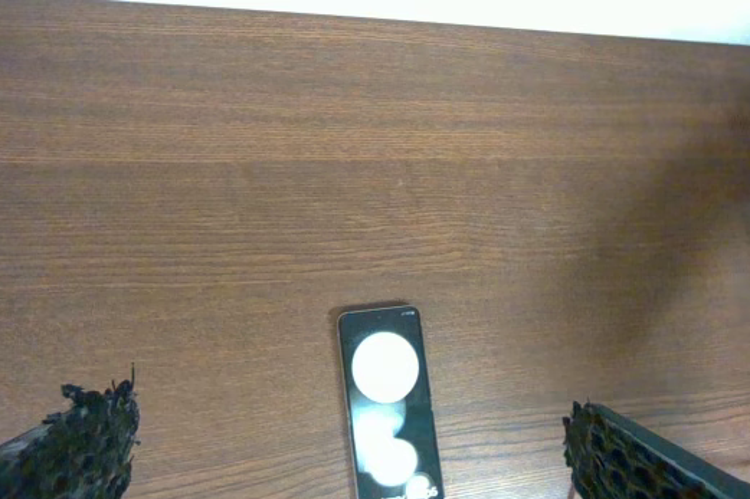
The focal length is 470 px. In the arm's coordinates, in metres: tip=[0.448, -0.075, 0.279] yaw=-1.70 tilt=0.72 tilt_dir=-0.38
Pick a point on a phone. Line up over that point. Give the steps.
Phone: pixel (386, 383)
Where the gripper would land: (280, 383)
Gap right in the image ≈ 0.086 m
Gap up in the image ≈ 0.001 m
Image right, in the arm's axes = (cos(yaw), sin(yaw)) = (cos(-1.70), sin(-1.70)) = (-0.129, -0.992)
Image up, in the arm's axes = (-sin(yaw), cos(yaw)) = (0.992, -0.129)
Move = gap right × image right + gap up × image up = 0.086 × (-0.129, -0.992) + 0.001 × (0.992, -0.129) = (-0.010, -0.085) m
Target = tip + move = (0.448, -0.075) + (-0.010, -0.085) = (0.438, -0.160) m
Length of the move = √((-0.010)² + (-0.085)²) = 0.086 m
Lined up before moving (within 0.02 m)? 0.086 ≥ 0.02, so no
